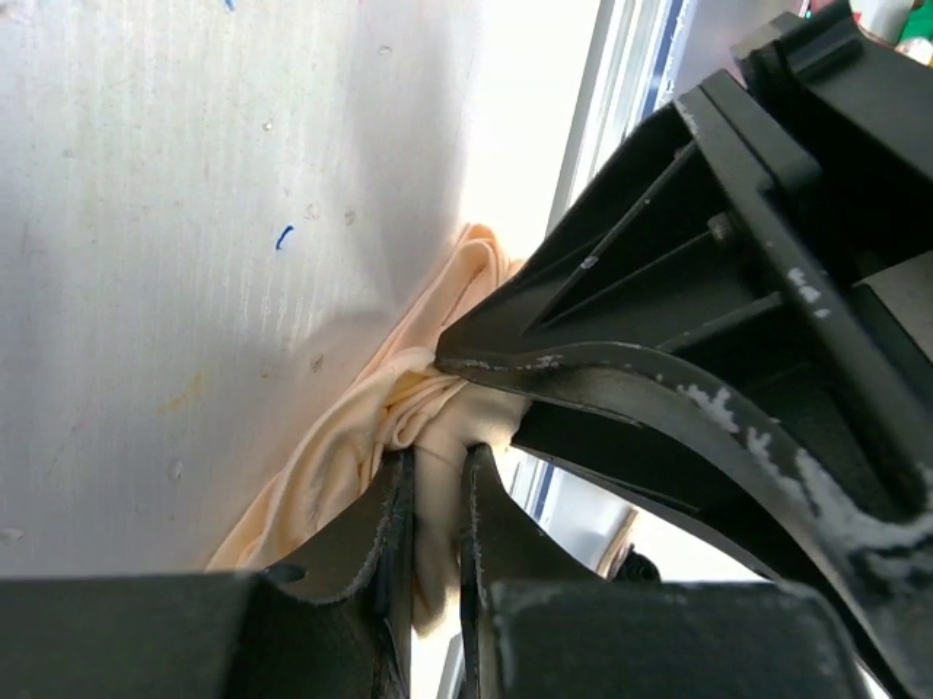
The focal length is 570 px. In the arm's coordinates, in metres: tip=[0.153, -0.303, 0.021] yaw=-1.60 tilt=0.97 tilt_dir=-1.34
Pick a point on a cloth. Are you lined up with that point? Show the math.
Cloth: pixel (400, 404)
Spot straight below the gripper: (387, 418)
Error right in the image ~ -0.006 m, after correcting for the viewing angle (in raw pixels, the point is right of the landing spot)
Error up in the image ~ 0.016 m
Image right, in the arm's axes = (cos(yaw), sin(yaw)) = (cos(-1.60), sin(-1.60)) = (-0.029, -1.000)
Image up, in the arm's axes = (-sin(yaw), cos(yaw)) = (1.000, -0.029)
Move = error right * image right + error up * image up = -0.006 * (-0.029, -1.000) + 0.016 * (1.000, -0.029) = (0.016, 0.006) m
Target = tip + move = (0.153, -0.303) + (0.016, 0.006) = (0.169, -0.297) m
Distance to move = sqrt(0.016**2 + 0.006**2) = 0.017 m
Lined up (within 0.02 m)? 0.017 < 0.02, so yes
